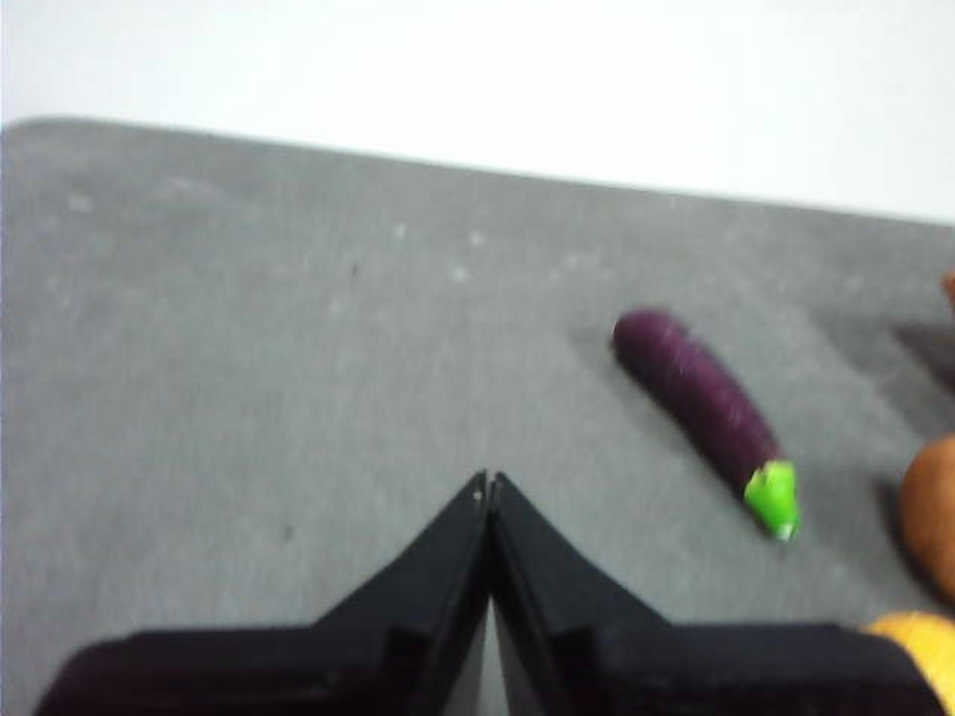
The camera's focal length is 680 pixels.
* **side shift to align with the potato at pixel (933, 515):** Right 20 cm.
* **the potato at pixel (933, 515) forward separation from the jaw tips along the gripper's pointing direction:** 14 cm.
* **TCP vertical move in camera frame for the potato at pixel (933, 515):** Down.
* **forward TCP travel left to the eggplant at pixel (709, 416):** 21 cm.
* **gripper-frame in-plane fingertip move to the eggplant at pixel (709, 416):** Right 12 cm and down 8 cm.
